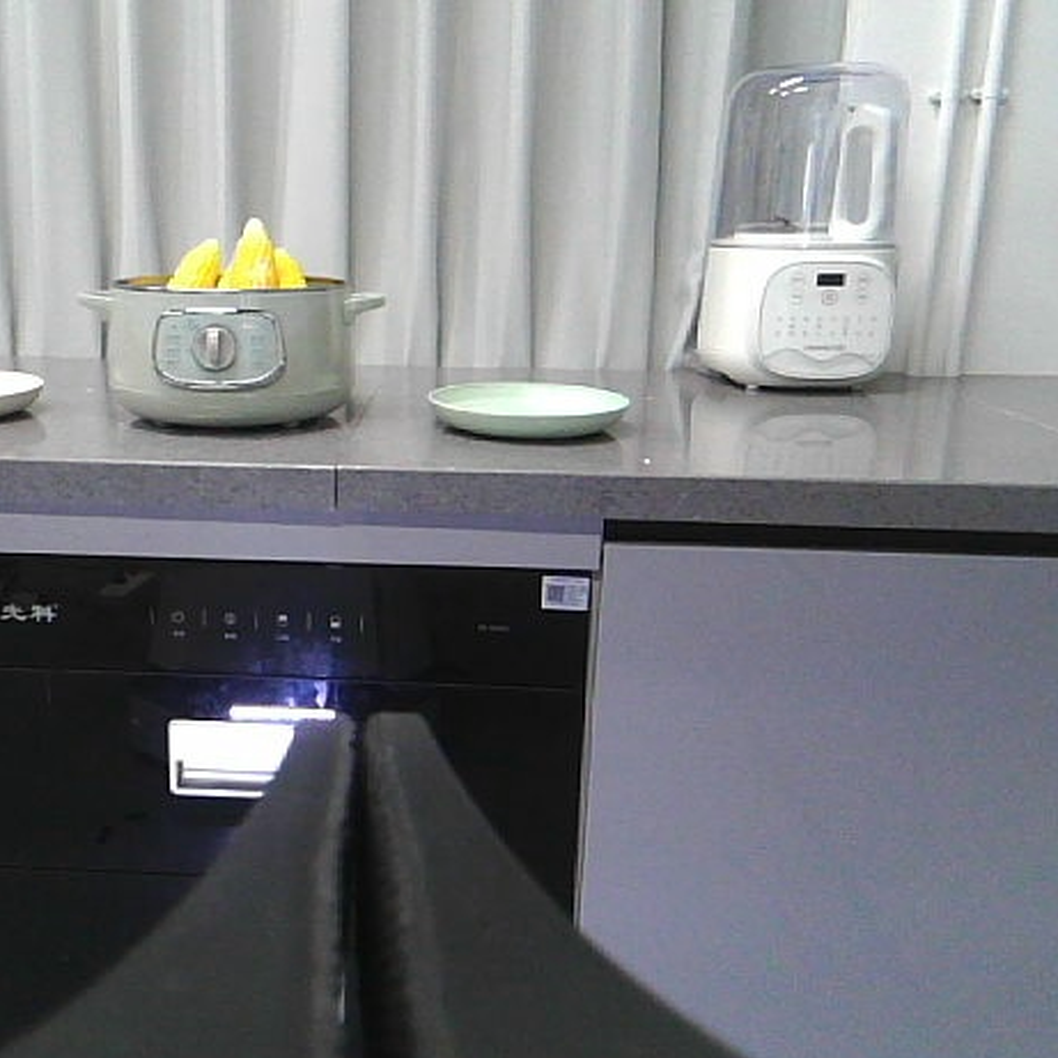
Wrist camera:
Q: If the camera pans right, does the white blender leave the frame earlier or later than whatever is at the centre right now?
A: later
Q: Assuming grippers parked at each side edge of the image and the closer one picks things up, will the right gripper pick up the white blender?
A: yes
